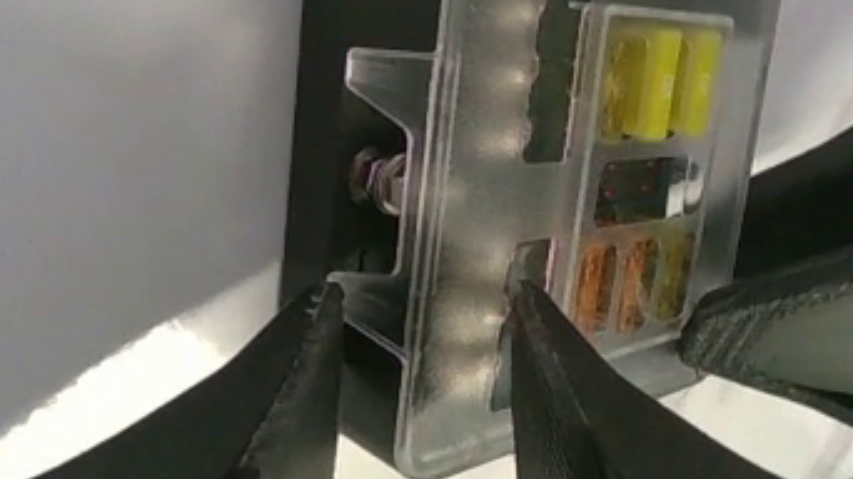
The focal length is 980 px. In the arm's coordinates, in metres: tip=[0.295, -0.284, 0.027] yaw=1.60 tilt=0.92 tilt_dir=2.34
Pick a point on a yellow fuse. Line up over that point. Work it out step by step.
Yellow fuse: pixel (702, 53)
Spot straight below the gripper: (386, 298)
Error right in the image ≈ 0.062 m
Error up in the image ≈ 0.031 m
Image right, in the arm's axes = (cos(yaw), sin(yaw)) = (cos(1.60), sin(1.60)) = (-0.029, 1.000)
Image up, in the arm's axes = (-sin(yaw), cos(yaw)) = (-1.000, -0.029)
Move = error right · image right + error up · image up = 0.062 · (-0.029, 1.000) + 0.031 · (-1.000, -0.029) = (-0.033, 0.061) m
New position = tip + move = (0.295, -0.284) + (-0.033, 0.061) = (0.262, -0.223) m
Length of the move = √((-0.033)² + 0.061²) = 0.069 m
Lined up before the move (within 0.02 m)? 0.069 ≥ 0.02, so no
